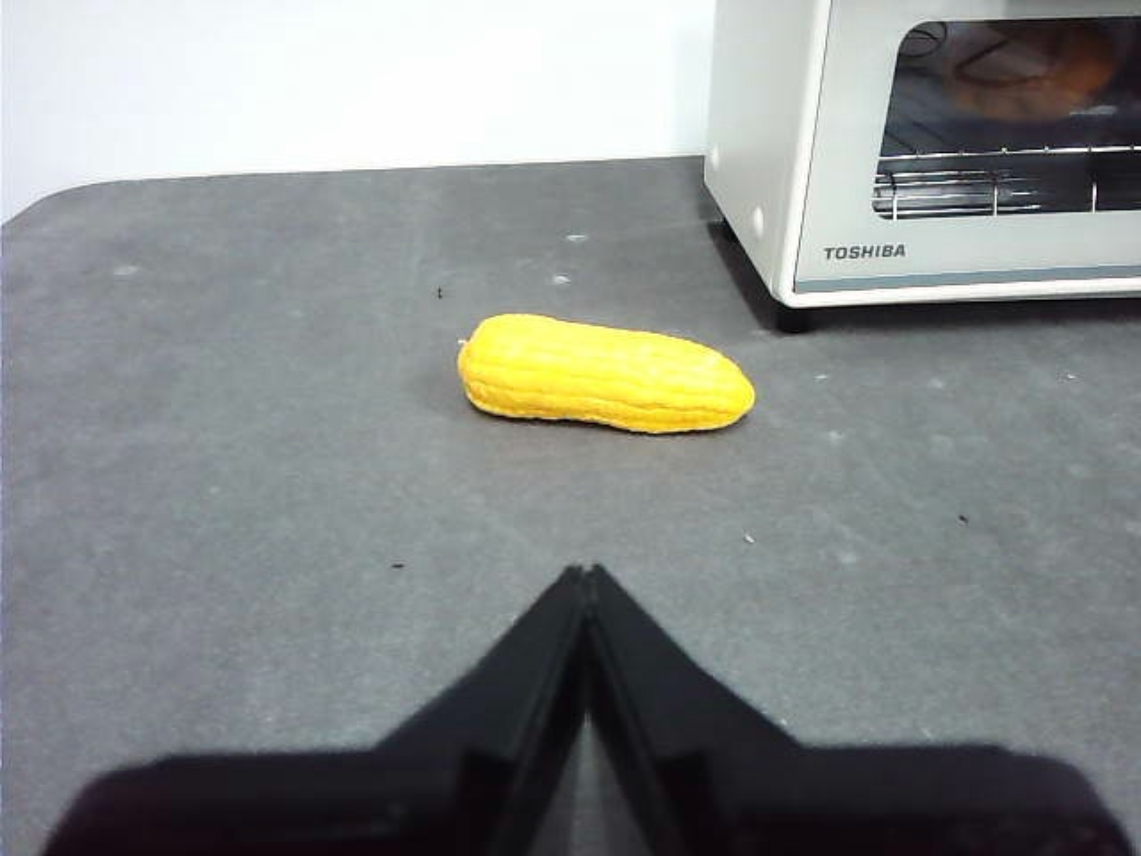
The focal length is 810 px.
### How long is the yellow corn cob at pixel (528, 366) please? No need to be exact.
134 millimetres.

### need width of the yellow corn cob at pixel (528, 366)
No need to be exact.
42 millimetres.

